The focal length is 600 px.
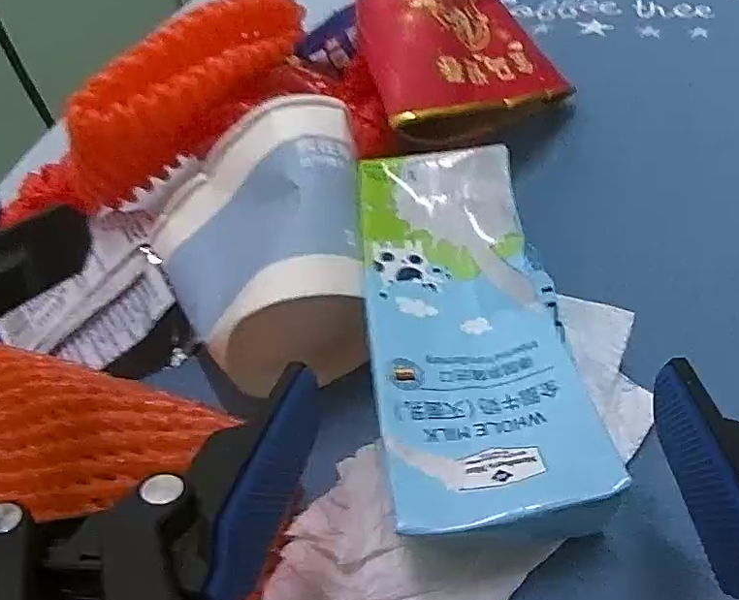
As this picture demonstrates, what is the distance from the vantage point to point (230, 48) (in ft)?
0.764

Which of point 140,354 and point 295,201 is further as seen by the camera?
point 140,354

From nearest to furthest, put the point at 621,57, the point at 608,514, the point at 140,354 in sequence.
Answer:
the point at 608,514
the point at 140,354
the point at 621,57

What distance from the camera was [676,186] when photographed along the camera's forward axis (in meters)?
0.193

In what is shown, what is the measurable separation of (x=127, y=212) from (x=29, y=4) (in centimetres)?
131.7

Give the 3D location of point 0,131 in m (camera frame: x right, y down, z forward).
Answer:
(-0.962, -0.373, 1.263)

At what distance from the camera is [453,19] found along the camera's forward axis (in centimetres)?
20.5

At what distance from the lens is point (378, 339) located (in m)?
0.142

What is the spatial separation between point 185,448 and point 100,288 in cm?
10.4

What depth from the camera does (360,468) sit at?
0.151 m

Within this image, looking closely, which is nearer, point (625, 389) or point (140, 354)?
point (625, 389)

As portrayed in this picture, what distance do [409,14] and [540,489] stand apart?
16.7 centimetres

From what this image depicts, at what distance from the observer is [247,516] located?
8.6cm

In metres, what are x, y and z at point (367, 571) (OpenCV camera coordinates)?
(-0.003, 0.065, 0.133)

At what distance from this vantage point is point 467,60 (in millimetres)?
203

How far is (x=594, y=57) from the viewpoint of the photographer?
0.258m

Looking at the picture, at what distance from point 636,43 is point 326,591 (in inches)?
10.85
